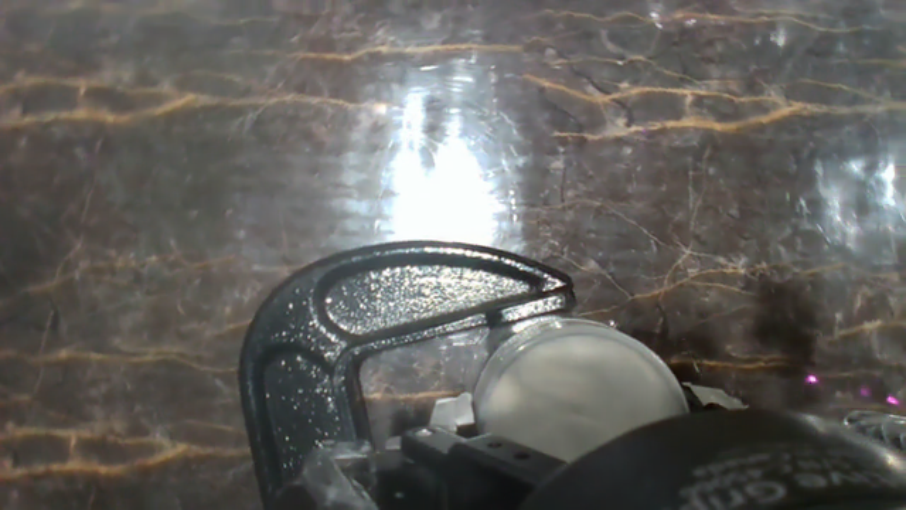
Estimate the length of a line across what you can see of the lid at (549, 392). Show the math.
Physical span: about 5.9 cm
Endpoints: (479, 423), (650, 350)
Span in pixels = sqrt((650 - 479)^2 + (423 - 350)^2) = 186 px
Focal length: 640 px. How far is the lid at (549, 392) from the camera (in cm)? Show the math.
Distance from the camera = focal length * physical span / span in pixels = 640 * 5.9 / 186 = 20.3 cm
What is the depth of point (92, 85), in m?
0.275
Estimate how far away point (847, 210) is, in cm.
27.1
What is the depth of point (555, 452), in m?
0.207
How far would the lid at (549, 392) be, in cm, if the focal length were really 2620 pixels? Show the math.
Distance from the camera = focal length * physical span / span in pixels = 2620 * 5.9 / 186 = 83.1 cm
